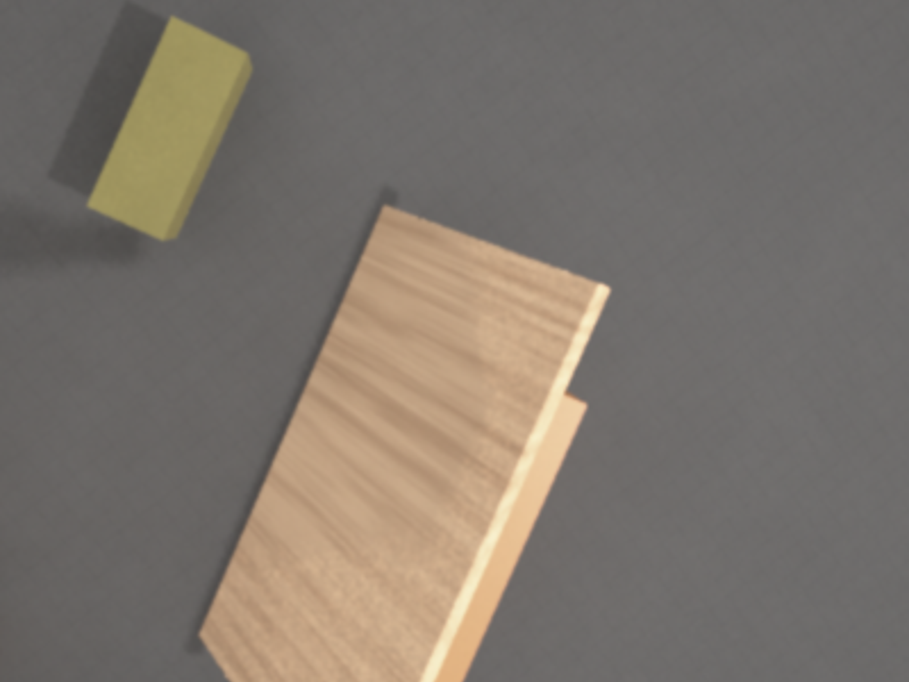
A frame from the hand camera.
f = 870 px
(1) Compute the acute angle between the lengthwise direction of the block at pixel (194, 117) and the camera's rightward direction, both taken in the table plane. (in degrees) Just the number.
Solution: 64
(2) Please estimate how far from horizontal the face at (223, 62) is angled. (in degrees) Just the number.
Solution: 0
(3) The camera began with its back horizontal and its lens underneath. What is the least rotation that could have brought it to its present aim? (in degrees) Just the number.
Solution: 13
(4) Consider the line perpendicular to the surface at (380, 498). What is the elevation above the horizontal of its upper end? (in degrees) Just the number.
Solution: 32
